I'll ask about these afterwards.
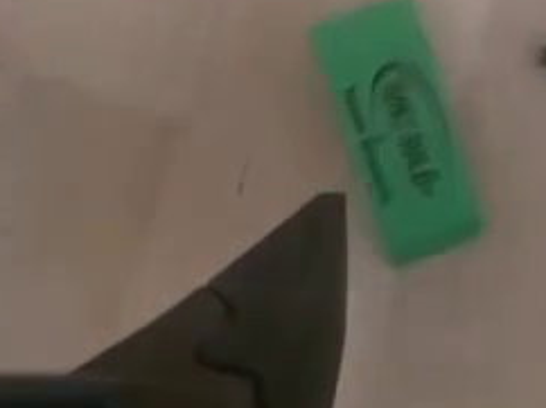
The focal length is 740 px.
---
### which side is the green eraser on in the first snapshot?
right

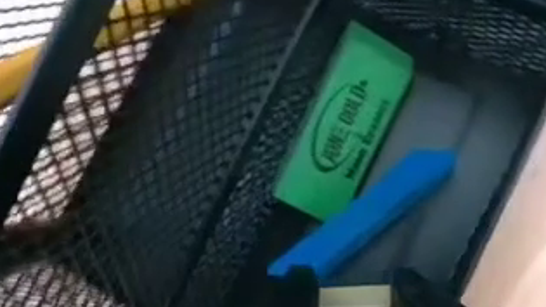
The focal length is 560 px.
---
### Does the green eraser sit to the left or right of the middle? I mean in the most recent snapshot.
right

